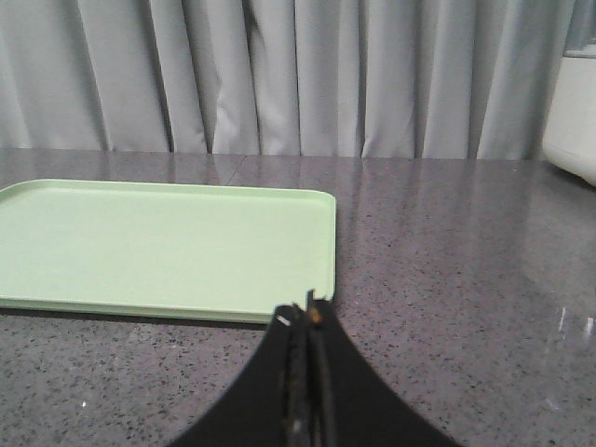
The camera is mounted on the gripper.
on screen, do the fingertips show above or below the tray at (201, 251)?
In the picture, the fingertips are below the tray at (201, 251).

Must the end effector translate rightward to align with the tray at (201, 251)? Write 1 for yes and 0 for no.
0

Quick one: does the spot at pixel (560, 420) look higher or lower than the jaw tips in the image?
In the image, the spot at pixel (560, 420) appears lower than the jaw tips.

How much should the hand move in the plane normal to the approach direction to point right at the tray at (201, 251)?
The alignment correction needed for the tray at (201, 251) in the gripper's own frame is 8.7 cm left and 10.3 cm down.

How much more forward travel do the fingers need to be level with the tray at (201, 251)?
Along the gripper's pointing direction, the tray at (201, 251) lies ahead of the fingertips by 26.6 cm.

